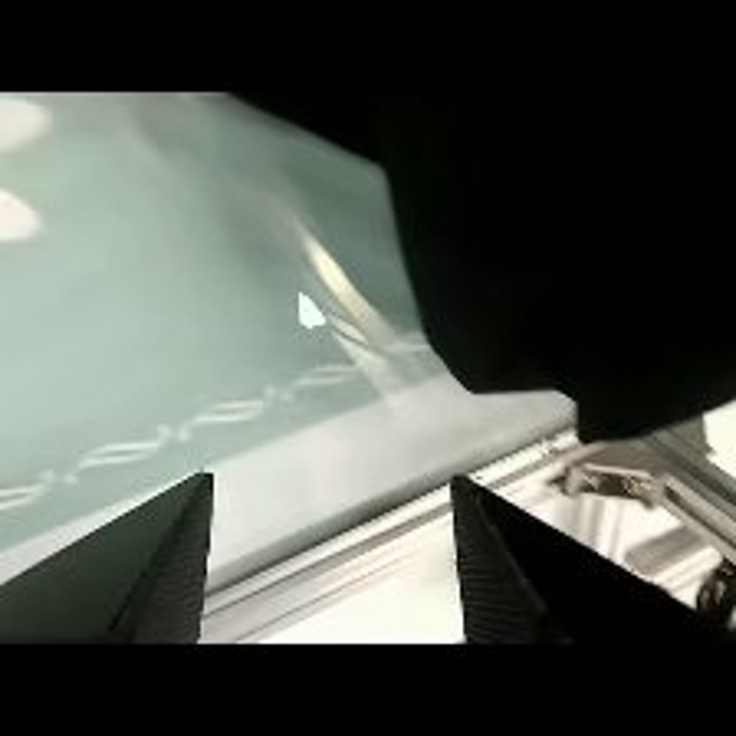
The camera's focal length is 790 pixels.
Operator: Tell me if the point at x=336, y=612 is beyond 200mm from the camera.
A: Yes
B: No
Robot: A
Operator: Tell me if the point at x=635, y=524 is beyond 910mm from the camera.
A: Yes
B: No
Robot: B
Operator: Tell me if the point at x=21, y=169 is beyond 400mm from the camera.
A: Yes
B: No
Robot: B
Operator: Tell me if the point at x=152, y=244 is beyond 84mm from the camera.
A: Yes
B: No
Robot: A
Operator: Tell me if the point at x=639, y=504 is beyond 510mm from the camera.
A: No
B: Yes
Robot: A
